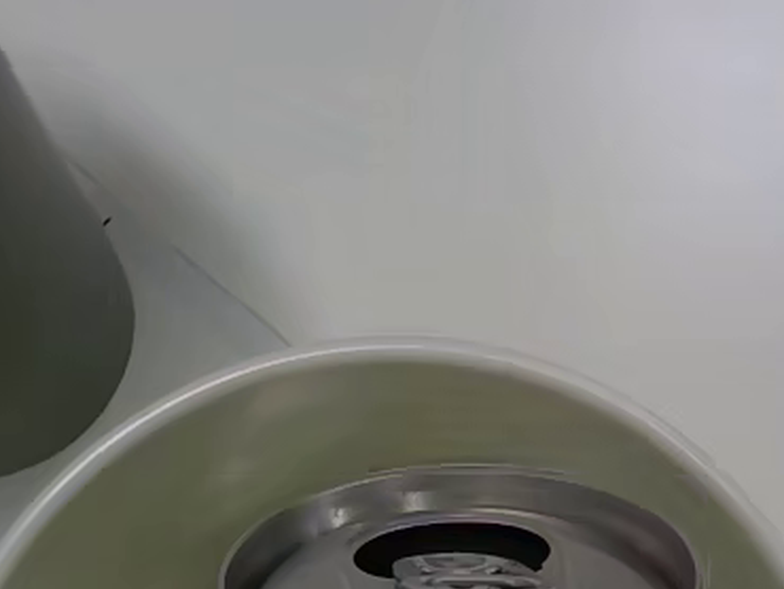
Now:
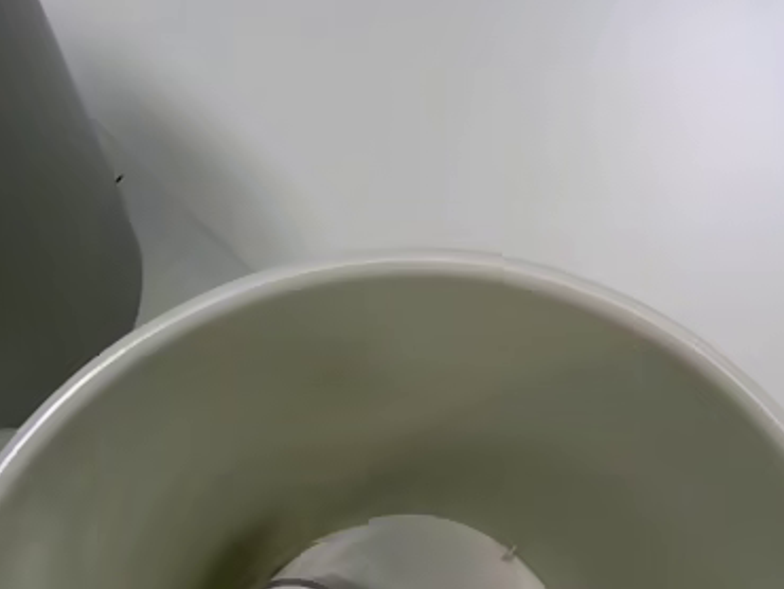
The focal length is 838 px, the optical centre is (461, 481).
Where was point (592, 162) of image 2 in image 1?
[572, 178]
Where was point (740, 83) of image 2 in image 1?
[718, 90]
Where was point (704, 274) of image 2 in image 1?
[687, 286]
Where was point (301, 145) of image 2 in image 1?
[283, 176]
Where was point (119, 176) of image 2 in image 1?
[107, 219]
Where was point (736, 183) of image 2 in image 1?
[717, 192]
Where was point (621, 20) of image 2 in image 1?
[597, 32]
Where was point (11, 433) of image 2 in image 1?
[14, 476]
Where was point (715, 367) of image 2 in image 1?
[667, 434]
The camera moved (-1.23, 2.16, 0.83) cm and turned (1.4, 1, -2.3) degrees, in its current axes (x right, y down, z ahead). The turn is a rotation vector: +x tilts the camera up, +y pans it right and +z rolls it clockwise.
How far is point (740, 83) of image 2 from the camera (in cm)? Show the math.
In image 1: (718, 90)
Lens distortion: small
With the camera's turn undone = (718, 90) rotated by (-1.4, -1, 2.3) degrees = (714, 127)
Parallax in y = 127 - 83 = 44 px
Pixels from centre = 127 - 481 = -354 px
Depth = (focal length * move down - pixels from centre * move ahead) / parallax = (838 * 2.16 - (-354) * 0.83) / 44 = (1810.08 - (-293.82)) / 44 = 2103.9 / 44 = 47.8 cm
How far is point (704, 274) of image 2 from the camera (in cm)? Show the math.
In image 1: (687, 286)
Lens distortion: small
With the camera's turn undone = (687, 286) rotated by (-1.4, -1, 2.3) degrees = (677, 317)
Parallax in y = 317 - 274 = 43 px
Pixels from centre = 317 - 481 = -164 px
Depth = (focal length * move down - pixels from centre * move ahead) / parallax = (838 * 2.16 - (-164) * 0.83) / 43 = (1810.08 - (-136.12)) / 43 = 1946.2 / 43 = 45.3 cm
